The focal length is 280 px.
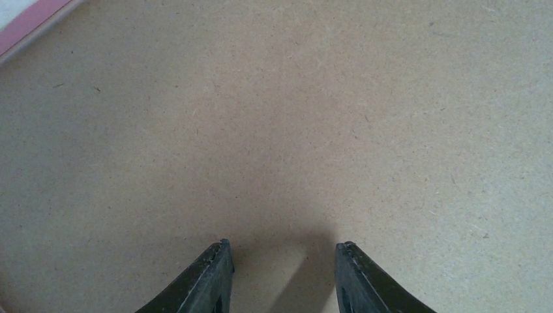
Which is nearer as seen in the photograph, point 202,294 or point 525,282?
point 202,294

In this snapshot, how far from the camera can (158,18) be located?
0.345 ft

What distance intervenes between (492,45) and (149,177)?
13.6cm

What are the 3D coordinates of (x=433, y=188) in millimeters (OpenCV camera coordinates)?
(56, 12, 101)

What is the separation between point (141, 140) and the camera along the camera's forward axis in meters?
0.102

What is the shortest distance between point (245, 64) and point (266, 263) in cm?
7.2

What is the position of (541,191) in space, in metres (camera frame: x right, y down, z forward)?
(0.095, 0.013, 0.100)

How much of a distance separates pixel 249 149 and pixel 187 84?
33 mm

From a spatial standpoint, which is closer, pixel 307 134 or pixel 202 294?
pixel 202 294

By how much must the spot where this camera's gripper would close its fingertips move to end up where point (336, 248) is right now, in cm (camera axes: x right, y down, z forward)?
(1.8, -0.2, 0.3)

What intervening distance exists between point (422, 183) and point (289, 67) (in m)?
0.064

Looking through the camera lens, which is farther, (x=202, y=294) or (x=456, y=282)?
(x=456, y=282)

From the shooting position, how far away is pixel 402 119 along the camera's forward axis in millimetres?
102

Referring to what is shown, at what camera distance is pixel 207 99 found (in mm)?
103

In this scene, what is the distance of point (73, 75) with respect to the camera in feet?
0.340

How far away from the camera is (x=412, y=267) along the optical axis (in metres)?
0.099

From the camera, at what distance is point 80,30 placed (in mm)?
105

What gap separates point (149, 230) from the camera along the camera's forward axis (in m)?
0.100

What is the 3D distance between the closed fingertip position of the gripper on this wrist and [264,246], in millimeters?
9

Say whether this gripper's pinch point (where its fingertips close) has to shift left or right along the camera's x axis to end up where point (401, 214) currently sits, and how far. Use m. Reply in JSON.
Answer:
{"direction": "right", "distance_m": 0.042}

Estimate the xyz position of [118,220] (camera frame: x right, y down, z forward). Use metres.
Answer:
(-0.057, 0.023, 0.100)

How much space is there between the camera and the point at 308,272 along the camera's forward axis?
0.100 m

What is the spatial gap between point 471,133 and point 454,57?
0.096 feet

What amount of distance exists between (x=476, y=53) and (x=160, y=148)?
12.2 cm
